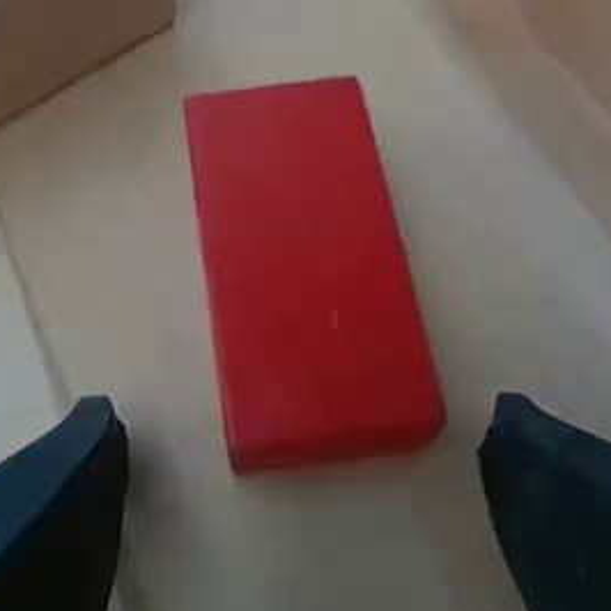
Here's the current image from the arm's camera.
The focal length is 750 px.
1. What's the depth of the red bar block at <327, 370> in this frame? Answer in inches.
4.0 in
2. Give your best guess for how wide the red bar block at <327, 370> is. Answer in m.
0.029 m
